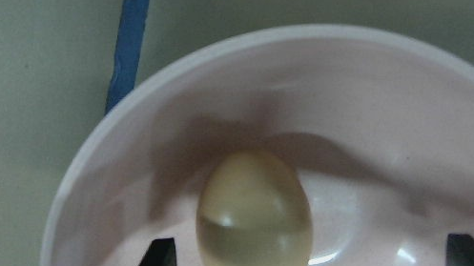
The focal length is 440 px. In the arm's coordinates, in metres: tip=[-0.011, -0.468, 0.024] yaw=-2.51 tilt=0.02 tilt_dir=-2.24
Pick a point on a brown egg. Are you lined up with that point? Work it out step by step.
Brown egg: pixel (254, 241)
Spot straight below the gripper: (307, 248)
Gap right in the image ≈ -0.019 m
Gap up in the image ≈ 0.008 m
Image right, in the arm's axes = (cos(yaw), sin(yaw)) = (cos(-2.51), sin(-2.51)) = (-0.807, -0.590)
Image up, in the arm's axes = (-sin(yaw), cos(yaw)) = (0.590, -0.807)
Move = gap right × image right + gap up × image up = -0.019 × (-0.807, -0.590) + 0.008 × (0.590, -0.807) = (0.020, 0.005) m
Goal = tip + move = (-0.011, -0.468) + (0.020, 0.005) = (0.009, -0.463) m
Distance to move = √(0.020² + 0.005²) = 0.021 m
Lined up (within 0.02 m)? 0.021 ≥ 0.02, so no
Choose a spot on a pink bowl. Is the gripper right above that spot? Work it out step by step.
Pink bowl: pixel (394, 108)
Spot straight below the gripper: (307, 248)
Gap right in the image ≈ 0.032 m
Gap up in the image ≈ 0.050 m
Image right, in the arm's axes = (cos(yaw), sin(yaw)) = (cos(-2.51), sin(-2.51)) = (-0.807, -0.590)
Image up, in the arm's axes = (-sin(yaw), cos(yaw)) = (0.590, -0.807)
Move = gap right × image right + gap up × image up = 0.032 × (-0.807, -0.590) + 0.050 × (0.590, -0.807) = (0.004, -0.059) m
Goal = tip + move = (-0.011, -0.468) + (0.004, -0.059) = (-0.007, -0.527) m
Distance to move = √(0.004² + (-0.059)²) = 0.059 m
Lined up (within 0.02 m)? 0.059 ≥ 0.02, so no
